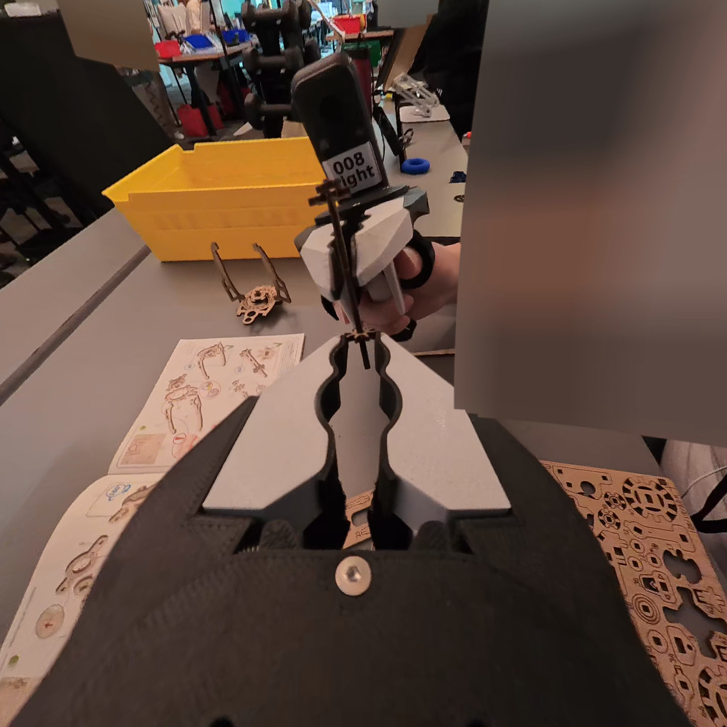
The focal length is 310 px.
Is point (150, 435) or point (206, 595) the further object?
point (150, 435)

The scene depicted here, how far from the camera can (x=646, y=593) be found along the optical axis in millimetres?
177

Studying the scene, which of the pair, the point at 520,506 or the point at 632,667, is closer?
the point at 632,667

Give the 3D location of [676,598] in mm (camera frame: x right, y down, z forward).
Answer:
(179, 135, 175)

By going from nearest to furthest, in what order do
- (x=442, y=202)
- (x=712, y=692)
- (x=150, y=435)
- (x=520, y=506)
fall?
1. (x=520, y=506)
2. (x=712, y=692)
3. (x=150, y=435)
4. (x=442, y=202)

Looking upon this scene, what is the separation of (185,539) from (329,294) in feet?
0.328

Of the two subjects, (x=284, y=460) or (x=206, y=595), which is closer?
(x=206, y=595)

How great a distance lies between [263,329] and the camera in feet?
1.155

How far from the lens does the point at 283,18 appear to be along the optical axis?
76.3cm

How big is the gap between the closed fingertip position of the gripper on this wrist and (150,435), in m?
0.229

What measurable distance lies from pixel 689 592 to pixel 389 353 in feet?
0.772

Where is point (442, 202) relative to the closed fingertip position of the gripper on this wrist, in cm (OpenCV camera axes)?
(14.5, -27.9, 40.1)

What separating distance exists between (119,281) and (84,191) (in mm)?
455

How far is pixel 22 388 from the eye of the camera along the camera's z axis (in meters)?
0.311

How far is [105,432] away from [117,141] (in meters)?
0.931

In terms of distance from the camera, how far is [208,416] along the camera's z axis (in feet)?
0.905

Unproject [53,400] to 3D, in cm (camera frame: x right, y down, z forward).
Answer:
(-30.4, 3.6, 29.9)

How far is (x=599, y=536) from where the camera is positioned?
19.7cm

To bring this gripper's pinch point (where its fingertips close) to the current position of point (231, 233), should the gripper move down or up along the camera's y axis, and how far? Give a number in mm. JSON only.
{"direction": "up", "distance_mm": 165}

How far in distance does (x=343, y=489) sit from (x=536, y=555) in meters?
0.188

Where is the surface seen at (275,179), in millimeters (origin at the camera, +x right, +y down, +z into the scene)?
(-156, -327, 543)

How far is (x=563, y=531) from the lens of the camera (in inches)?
2.35

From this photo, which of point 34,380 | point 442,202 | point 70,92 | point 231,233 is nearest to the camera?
point 34,380

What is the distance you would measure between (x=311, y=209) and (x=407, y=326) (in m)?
0.232

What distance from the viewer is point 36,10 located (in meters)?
1.309

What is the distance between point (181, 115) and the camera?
3420mm

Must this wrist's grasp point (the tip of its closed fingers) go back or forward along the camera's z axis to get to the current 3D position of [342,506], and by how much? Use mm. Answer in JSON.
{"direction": "forward", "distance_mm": 66}
